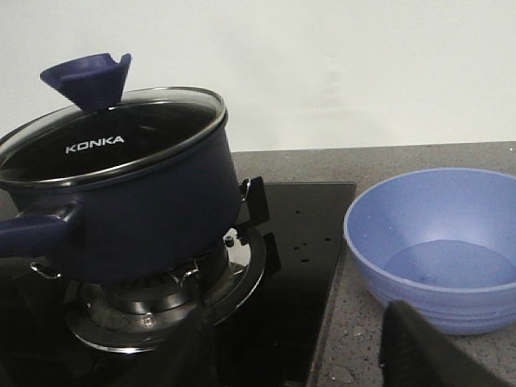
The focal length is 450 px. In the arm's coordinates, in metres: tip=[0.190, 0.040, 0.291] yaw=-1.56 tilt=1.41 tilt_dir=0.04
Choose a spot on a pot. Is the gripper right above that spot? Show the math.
Pot: at (122, 187)
Going straight down, the gripper lands: below the picture
Error right in the picture ≈ -0.111 m
Error up in the picture ≈ 0.164 m
Picture right, in the arm's axes = (cos(yaw), sin(yaw)) = (cos(-1.56), sin(-1.56)) = (0.011, -1.000)
Picture up, in the arm's axes = (-sin(yaw), cos(yaw)) = (1.000, 0.011)
Move = error right · picture right + error up · picture up = -0.111 · (0.011, -1.000) + 0.164 · (1.000, 0.011) = (0.163, 0.113) m
New position = tip + move = (0.190, 0.040) + (0.163, 0.113) = (0.353, 0.153) m
Distance to move = √(0.163² + 0.113²) = 0.198 m
Lined up (within 0.02 m)? 0.198 ≥ 0.02, so no
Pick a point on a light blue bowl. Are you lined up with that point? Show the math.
Light blue bowl: at (470, 245)
Going straight down, the gripper lands: below the picture
Error right in the picture ≈ 0.121 m
Error up in the picture ≈ 0.226 m
Picture right, in the arm's axes = (cos(yaw), sin(yaw)) = (cos(-1.56), sin(-1.56)) = (0.011, -1.000)
Picture up, in the arm's axes = (-sin(yaw), cos(yaw)) = (1.000, 0.011)
Move = error right · picture right + error up · picture up = 0.121 · (0.011, -1.000) + 0.226 · (1.000, 0.011) = (0.227, -0.119) m
New position = tip + move = (0.190, 0.040) + (0.227, -0.119) = (0.417, -0.079) m
Distance to move = √(0.227² + (-0.119)²) = 0.256 m
Lined up (within 0.02 m)? 0.256 ≥ 0.02, so no
